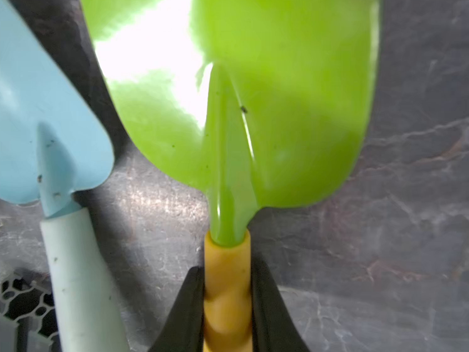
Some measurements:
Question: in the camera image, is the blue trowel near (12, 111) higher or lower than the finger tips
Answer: higher

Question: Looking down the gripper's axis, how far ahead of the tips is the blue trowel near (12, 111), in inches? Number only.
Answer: 1.1

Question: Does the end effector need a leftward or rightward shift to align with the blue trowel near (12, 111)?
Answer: left

